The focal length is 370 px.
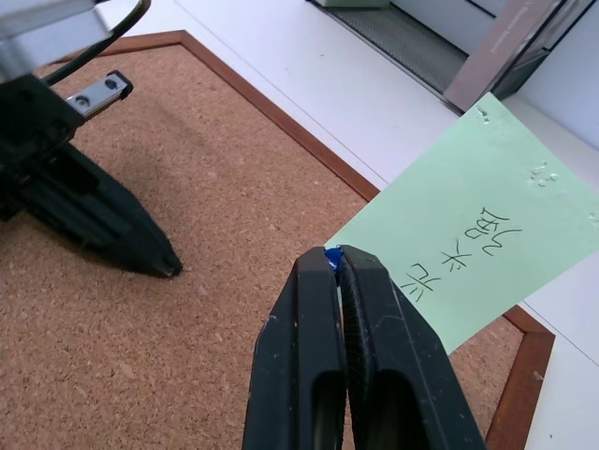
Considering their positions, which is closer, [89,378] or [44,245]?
[89,378]

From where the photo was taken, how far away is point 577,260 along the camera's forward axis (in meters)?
0.106

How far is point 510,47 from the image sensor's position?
387 millimetres

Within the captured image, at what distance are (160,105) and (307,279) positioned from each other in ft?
0.777

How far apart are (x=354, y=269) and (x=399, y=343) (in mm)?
21

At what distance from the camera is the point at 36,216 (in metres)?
0.165

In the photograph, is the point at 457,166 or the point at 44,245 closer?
the point at 457,166

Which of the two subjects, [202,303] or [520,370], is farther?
[520,370]

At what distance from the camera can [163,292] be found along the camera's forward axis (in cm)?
17.9

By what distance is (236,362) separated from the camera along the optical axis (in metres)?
0.170

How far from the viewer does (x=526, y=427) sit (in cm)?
19.2

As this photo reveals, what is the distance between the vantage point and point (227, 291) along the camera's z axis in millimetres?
191

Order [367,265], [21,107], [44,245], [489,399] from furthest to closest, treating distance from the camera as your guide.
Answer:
1. [489,399]
2. [44,245]
3. [21,107]
4. [367,265]

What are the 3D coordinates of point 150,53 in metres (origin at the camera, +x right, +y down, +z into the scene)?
(-0.122, -0.143, 0.305)

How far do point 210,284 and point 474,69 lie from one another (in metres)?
0.400

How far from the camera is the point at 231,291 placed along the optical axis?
0.629 feet

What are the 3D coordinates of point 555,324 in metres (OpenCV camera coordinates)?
(0.185, 0.071, 0.259)

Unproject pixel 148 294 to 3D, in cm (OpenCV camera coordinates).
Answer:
(-7.1, 3.4, 17.6)

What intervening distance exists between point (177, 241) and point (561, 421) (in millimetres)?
243

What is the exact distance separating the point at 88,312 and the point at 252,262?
83 millimetres

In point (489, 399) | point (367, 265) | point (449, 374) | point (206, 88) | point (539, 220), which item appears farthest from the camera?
point (206, 88)

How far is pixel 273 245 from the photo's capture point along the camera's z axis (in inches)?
8.63
